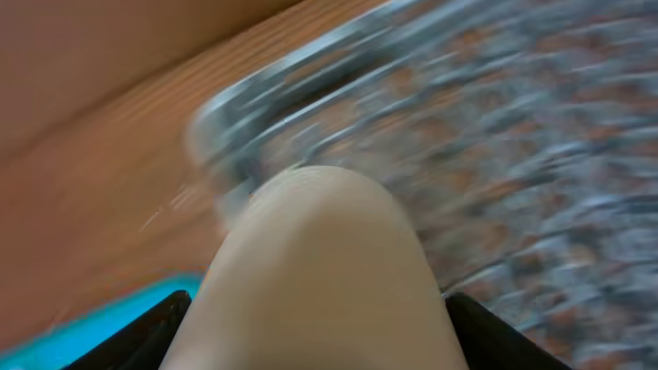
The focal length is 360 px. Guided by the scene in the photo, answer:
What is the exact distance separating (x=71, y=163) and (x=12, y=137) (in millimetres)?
67

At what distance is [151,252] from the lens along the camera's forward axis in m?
0.366

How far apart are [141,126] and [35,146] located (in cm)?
12.9

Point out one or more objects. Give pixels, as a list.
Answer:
- white cup [321, 271]

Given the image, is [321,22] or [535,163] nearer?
[535,163]

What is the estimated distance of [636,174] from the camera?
12.65 inches

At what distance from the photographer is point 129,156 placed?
0.380 m

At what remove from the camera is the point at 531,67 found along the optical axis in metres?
0.336

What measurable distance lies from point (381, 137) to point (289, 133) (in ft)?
0.289

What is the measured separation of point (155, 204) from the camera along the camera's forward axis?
1.218 feet

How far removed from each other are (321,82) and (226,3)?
11.6 cm

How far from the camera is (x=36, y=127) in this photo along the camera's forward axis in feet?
1.244

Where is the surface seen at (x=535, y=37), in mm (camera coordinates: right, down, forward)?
(190, -136, 336)

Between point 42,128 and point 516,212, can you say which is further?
point 42,128

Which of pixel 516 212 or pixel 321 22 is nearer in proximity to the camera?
pixel 516 212

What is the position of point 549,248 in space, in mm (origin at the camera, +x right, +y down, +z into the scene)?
(193, 55, 323)

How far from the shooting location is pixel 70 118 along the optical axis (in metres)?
0.390

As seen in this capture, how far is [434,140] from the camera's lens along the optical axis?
0.343m
